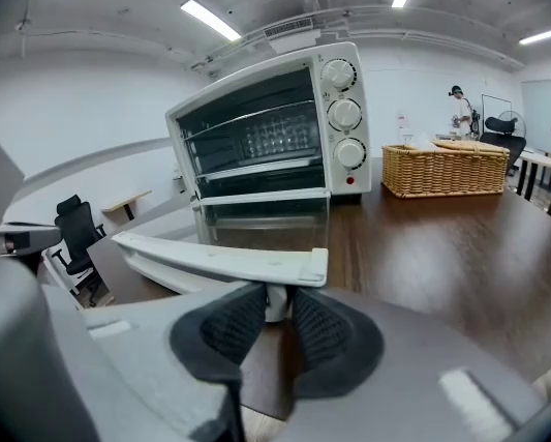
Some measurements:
1. Find the distance between the point at <307, 227> and the camera. Measure in centimetres.
23.5 centimetres
2. The point at <144, 137> and the point at <255, 200>: which one is nearer to the camera?
The point at <255, 200>
3. How much is the distance from the point at <367, 227> to the point at <307, 227> in centimetres?
8.8 centimetres
4. Which lies at the greater depth: the point at <289, 93> or the point at <191, 70>?
The point at <191, 70>
5. How far is the point at <367, 227> from me, looking through this camera in centimetres?
20.2 centimetres
